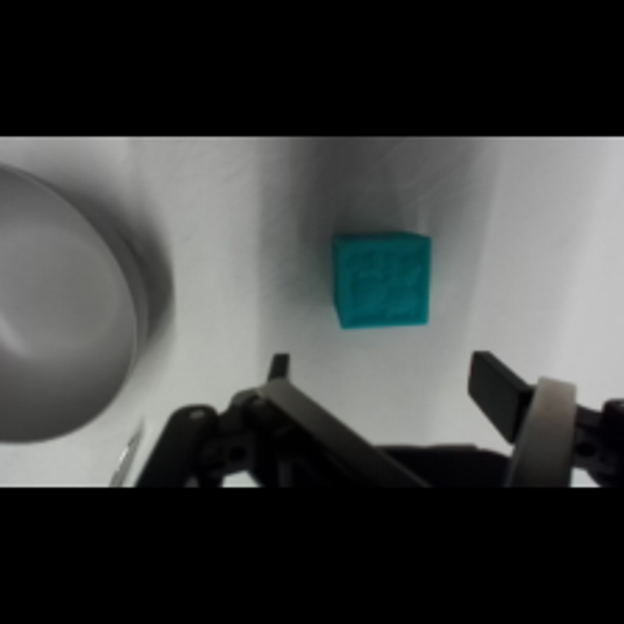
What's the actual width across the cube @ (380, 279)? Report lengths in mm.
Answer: 57mm
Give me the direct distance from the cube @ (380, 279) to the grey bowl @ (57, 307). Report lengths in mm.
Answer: 238mm
